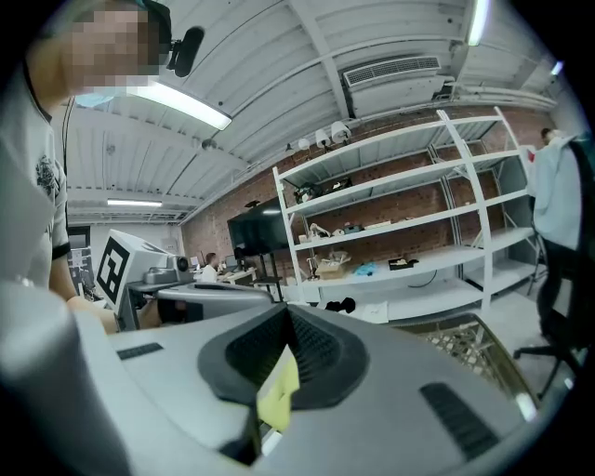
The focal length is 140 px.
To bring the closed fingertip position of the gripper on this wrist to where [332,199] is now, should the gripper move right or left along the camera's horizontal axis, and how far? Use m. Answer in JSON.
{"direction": "right", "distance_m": 0.427}

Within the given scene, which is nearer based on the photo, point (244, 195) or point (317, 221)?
point (317, 221)

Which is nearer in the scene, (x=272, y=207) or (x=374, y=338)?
(x=374, y=338)

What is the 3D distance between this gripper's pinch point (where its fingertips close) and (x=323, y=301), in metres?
1.954

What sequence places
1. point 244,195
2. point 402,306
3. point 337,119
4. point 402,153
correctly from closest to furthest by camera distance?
point 402,306, point 402,153, point 337,119, point 244,195

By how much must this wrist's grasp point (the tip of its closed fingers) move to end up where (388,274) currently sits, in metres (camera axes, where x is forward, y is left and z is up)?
(0.970, -0.889, -0.278)

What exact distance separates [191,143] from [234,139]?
680 millimetres

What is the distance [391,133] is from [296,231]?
5.699 feet

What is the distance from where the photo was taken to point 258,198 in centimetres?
253.2

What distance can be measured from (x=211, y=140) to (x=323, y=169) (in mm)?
1467

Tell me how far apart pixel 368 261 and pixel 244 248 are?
1.859 m

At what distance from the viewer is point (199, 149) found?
164.4 centimetres

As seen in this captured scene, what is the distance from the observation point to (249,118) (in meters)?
1.583

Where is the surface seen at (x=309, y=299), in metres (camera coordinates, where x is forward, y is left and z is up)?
(2.072, -0.313, -0.973)

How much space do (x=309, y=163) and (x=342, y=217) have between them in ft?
2.886

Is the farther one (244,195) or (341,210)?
(244,195)

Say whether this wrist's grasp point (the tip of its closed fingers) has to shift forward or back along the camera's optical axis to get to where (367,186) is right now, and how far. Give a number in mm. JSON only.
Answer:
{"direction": "forward", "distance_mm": 1011}

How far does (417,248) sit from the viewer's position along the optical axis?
1.392 meters

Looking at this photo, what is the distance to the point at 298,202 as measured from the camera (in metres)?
1.596

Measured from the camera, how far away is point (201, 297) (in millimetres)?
106

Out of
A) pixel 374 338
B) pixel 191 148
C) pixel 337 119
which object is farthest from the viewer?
pixel 337 119

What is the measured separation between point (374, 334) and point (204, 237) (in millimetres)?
4214

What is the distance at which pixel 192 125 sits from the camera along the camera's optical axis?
1.346 meters

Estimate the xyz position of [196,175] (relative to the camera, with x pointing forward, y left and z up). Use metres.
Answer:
(2.515, 1.955, 1.323)

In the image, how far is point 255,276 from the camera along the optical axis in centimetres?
247.4

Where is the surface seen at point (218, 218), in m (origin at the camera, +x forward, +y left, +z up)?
(3.172, 1.718, 0.475)

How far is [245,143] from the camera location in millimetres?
2079
